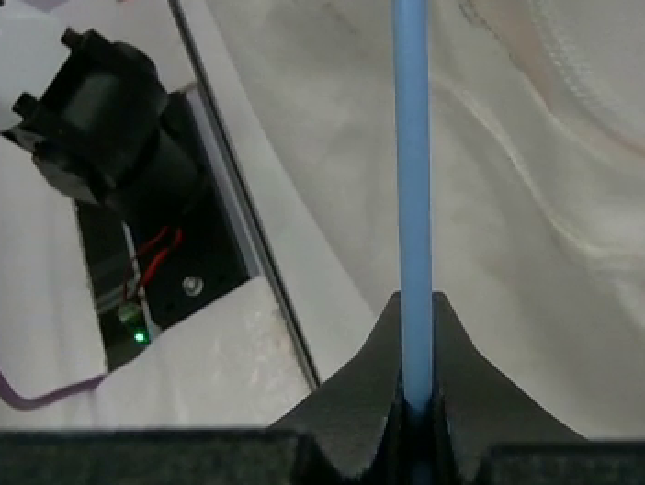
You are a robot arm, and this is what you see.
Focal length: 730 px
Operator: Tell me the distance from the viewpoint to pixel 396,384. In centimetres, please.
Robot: 10.0 cm
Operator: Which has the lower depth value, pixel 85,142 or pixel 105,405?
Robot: pixel 85,142
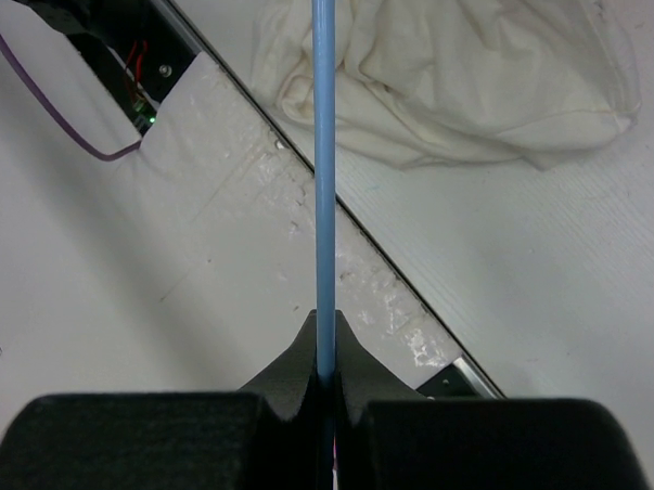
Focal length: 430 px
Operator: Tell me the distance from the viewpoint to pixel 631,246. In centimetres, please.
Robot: 32.9 cm
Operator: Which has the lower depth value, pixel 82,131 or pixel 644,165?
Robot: pixel 644,165
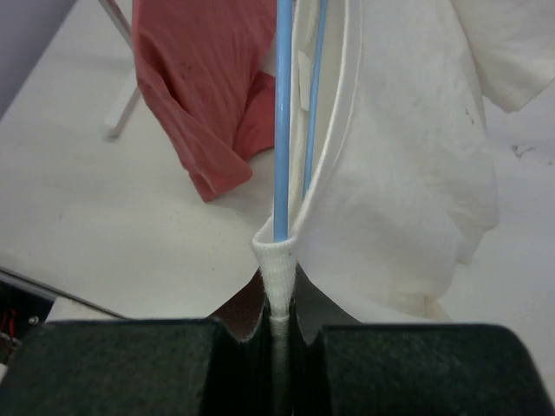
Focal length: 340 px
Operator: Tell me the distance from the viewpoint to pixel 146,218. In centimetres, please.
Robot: 60.1 cm
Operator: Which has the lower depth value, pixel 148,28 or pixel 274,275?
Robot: pixel 274,275
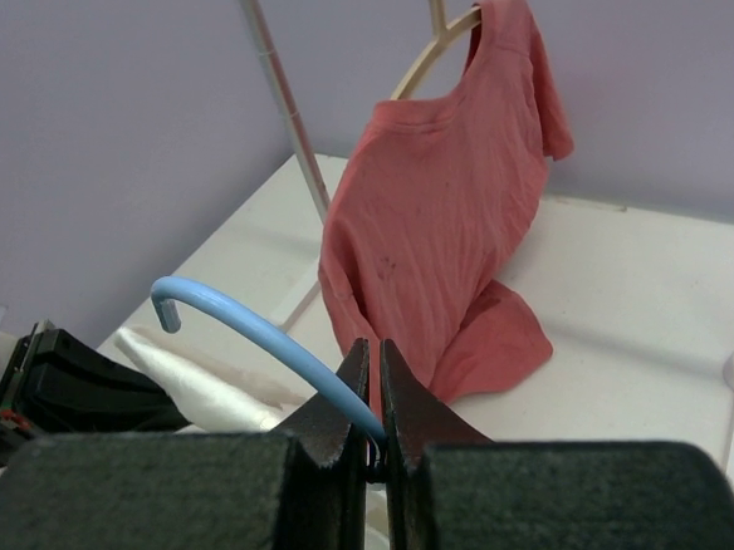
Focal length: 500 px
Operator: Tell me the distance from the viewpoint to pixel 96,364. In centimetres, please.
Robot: 34.0 cm
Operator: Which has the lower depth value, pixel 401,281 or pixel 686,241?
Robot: pixel 401,281
